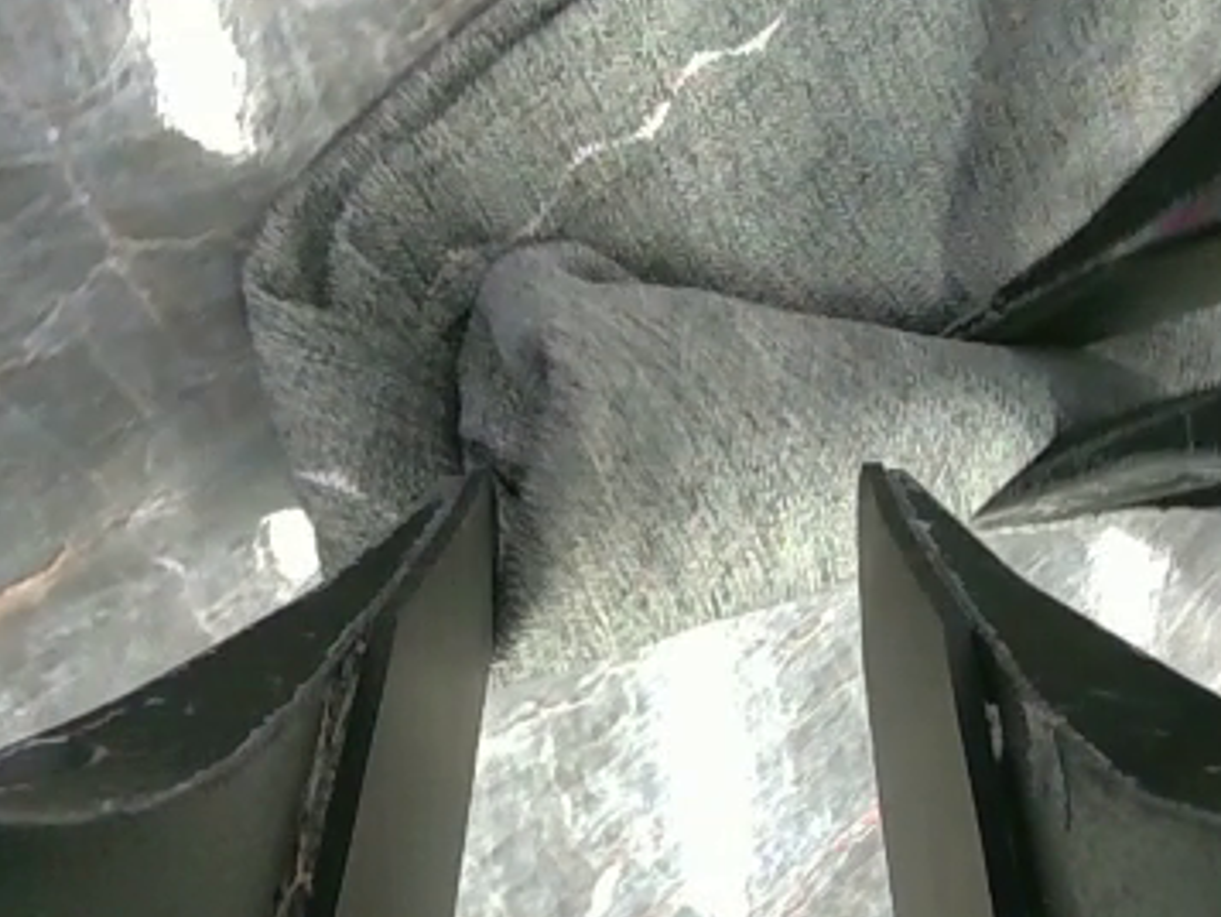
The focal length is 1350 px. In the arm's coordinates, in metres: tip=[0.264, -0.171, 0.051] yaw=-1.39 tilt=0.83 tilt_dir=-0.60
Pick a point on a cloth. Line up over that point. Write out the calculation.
Cloth: at (644, 254)
Spot straight below the gripper: (579, 450)
Error right in the picture ≈ 0.027 m
Error up in the picture ≈ 0.015 m
Picture right, in the arm's axes = (cos(yaw), sin(yaw)) = (cos(-1.39), sin(-1.39)) = (0.180, -0.984)
Picture up, in the arm's axes = (-sin(yaw), cos(yaw)) = (0.984, 0.180)
Move = error right * picture right + error up * picture up = 0.027 * (0.180, -0.984) + 0.015 * (0.984, 0.180) = (0.020, -0.024) m
Target = tip + move = (0.264, -0.171) + (0.020, -0.024) = (0.284, -0.195) m
Length of the move = sqrt(0.020^2 + (-0.024)^2) = 0.031 m
Lined up to begin with (within 0.02 m)? 0.031 >= 0.02, so no
